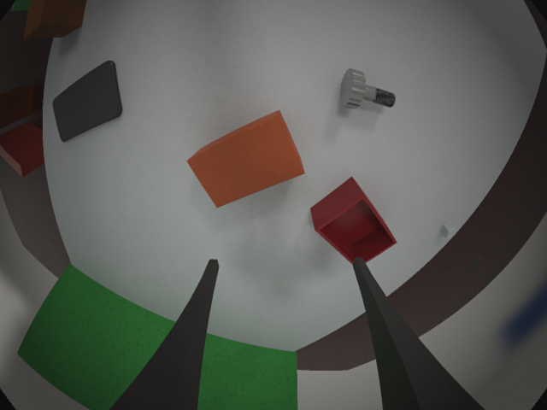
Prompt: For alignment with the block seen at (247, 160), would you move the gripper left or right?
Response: Left.

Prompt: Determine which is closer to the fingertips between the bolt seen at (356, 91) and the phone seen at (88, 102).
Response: The bolt.

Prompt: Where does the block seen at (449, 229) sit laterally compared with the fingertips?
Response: Right by 279 mm.

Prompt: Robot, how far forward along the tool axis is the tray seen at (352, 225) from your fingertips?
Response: 126 mm.

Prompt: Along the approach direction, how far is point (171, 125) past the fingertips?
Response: 132 mm.

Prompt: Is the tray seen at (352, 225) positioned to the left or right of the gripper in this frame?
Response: Right.

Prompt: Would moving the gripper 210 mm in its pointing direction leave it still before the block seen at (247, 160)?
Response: No.

